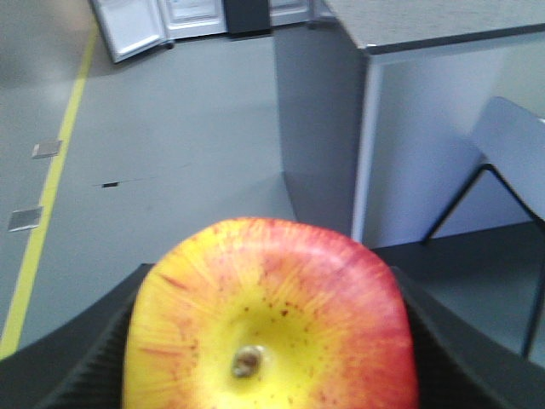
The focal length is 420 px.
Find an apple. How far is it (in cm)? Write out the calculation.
Location: (266, 313)
Endpoints: (133, 313), (405, 313)
Size in the image = 405 - 133 = 272 px
Actual size ≈ 5.7 cm
Depth = focal length · actual size / size in the image = 420 · 5.7 / 272 = 8.8 cm
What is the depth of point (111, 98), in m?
2.299
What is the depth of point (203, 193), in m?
1.727
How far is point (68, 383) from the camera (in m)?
0.067
